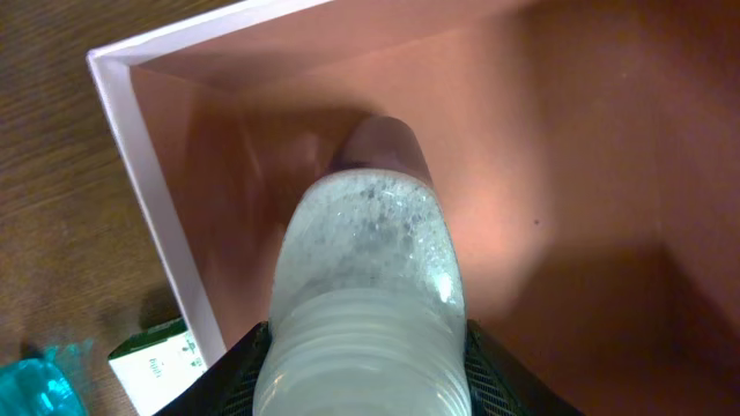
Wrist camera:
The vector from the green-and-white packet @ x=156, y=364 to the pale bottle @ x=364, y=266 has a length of 0.165 m.
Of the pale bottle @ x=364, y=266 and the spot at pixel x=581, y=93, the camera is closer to the pale bottle @ x=364, y=266.
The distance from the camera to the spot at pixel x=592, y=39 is 0.173 m.
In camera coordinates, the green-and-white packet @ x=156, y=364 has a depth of 0.188 m.
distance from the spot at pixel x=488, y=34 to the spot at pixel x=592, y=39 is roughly 0.048 m
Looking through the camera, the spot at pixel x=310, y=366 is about 0.069 m away.
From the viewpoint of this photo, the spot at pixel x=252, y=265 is 0.165 m away.
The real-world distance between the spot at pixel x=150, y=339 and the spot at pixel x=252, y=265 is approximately 0.082 m.
